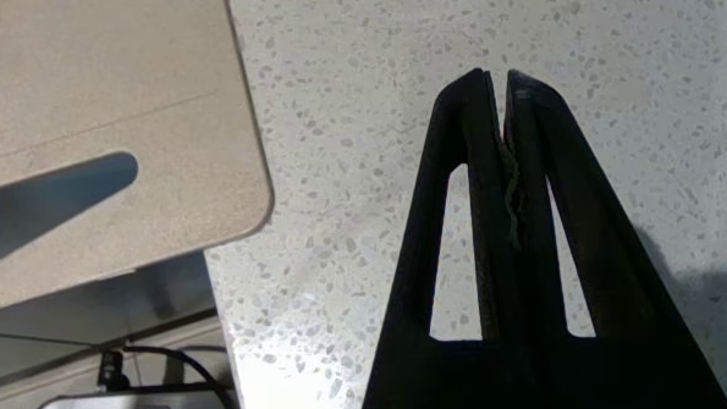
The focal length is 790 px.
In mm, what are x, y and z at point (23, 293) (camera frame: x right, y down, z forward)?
(-133, 34, 325)

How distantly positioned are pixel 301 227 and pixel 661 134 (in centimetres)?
15.3

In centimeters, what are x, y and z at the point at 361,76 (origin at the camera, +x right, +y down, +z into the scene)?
(-0.1, -5.5, 33.6)

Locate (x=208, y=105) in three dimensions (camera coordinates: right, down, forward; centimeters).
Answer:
(-6.6, -4.2, 33.7)

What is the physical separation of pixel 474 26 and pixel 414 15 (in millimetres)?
27

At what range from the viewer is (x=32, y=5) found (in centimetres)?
35.8

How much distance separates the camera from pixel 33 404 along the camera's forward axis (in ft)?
3.809

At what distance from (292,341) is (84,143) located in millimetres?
121

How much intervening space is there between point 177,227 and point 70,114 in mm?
71

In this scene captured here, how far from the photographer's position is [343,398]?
0.307 m

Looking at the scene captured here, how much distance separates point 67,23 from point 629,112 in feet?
0.815

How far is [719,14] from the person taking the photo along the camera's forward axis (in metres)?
0.328

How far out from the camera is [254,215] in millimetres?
324

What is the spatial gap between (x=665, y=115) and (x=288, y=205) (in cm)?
16.0

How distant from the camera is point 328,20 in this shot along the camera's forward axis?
34.4cm

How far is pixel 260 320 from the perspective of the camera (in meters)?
0.316

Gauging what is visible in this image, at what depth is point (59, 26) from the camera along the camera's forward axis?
1.160 ft

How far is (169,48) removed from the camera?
34.6cm
